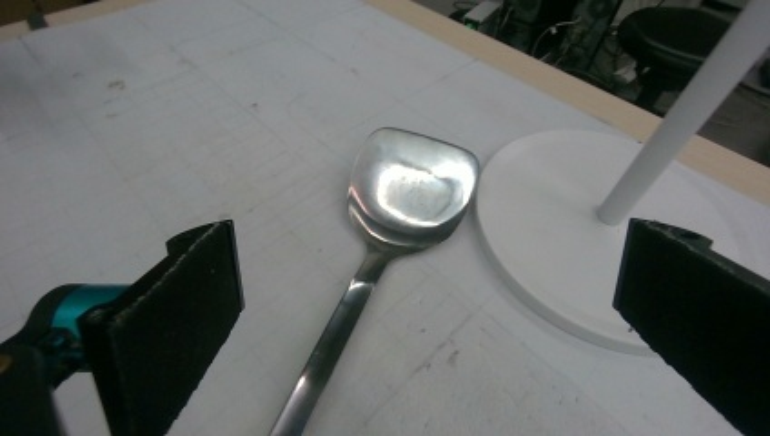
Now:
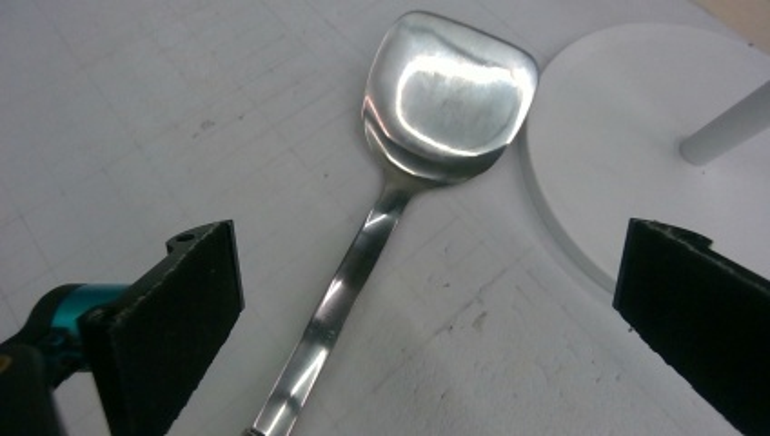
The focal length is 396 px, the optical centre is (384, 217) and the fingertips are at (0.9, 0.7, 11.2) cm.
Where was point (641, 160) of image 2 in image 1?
[570, 225]
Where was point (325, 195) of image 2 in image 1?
[319, 265]
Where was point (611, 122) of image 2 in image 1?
[541, 199]
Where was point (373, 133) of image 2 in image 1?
[356, 215]
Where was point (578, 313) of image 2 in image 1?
[536, 347]
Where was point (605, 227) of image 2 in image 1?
[551, 276]
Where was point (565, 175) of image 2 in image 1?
[511, 239]
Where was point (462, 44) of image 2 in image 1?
[420, 148]
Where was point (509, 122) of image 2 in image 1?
[461, 200]
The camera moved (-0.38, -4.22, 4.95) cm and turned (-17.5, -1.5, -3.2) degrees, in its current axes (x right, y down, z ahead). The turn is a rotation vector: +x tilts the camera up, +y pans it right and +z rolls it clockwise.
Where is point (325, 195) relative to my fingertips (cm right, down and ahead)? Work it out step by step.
In image 1: (319, 265)
Lens distortion: small
With the camera's turn undone = (319, 265) rotated by (17.5, 1.5, 3.2) degrees = (330, 140)
Disparity in y = 140 − 195 = -55 px
Pixels from centre = 140 − 217 = -77 px
Depth = (focal length × move down − pixels from centre × move ahead) ÷ disparity = (396 × (-4.22) − (-77) × 4.95) ÷ (-55) = (-1671.12 − (-381.15)) ÷ (-55) = -1289.97 ÷ (-55) = 23.5 cm
Right of the camera = (x − centre x) × depth ÷ focal length = (325 − 384) × 23.5 ÷ 396 = -3.5 cm
Down from the camera = (y − centre y) × depth ÷ focal length = (195 − 217) × 23.5 ÷ 396 = -1.3 cm
Offset = (right, down, depth) − fingertips = (-3.5, -1.3, 23.5) − (0.9, 0.7, 11.2) = (-4.4, -2.0, 12.3) cm
Is that point where the fingertips would close? no
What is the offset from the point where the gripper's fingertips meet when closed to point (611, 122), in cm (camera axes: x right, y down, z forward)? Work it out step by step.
In image 1: (541, 199)
Lens distortion: small
With the camera's turn undone = (541, 199) rotated by (17.5, 1.5, 3.2) degrees = (567, 81)
Disparity in x = 567 − 611 = -44 px
Pixels from centre = 567 − 384 = 183 px
Depth = (focal length × move right − pixels from centre × move ahead) ÷ disparity = (396 × (-0.38) − 183 × 4.95) ÷ (-44) = (-150.48 − 905.85) ÷ (-44) = -1056.33 ÷ (-44) = 24.0 cm
Right of the camera = (x − centre x) × depth ÷ focal length = (611 − 384) × 24.0 ÷ 396 = 13.8 cm
Down from the camera = (y − centre y) × depth ÷ focal length = (122 − 217) × 24.0 ÷ 396 = -5.8 cm
Offset = (right, down, depth) − fingertips = (13.8, -5.8, 24.0) − (0.9, 0.7, 11.2) = (12.9, -6.5, 12.8) cm
Is that point where the fingertips would close? no
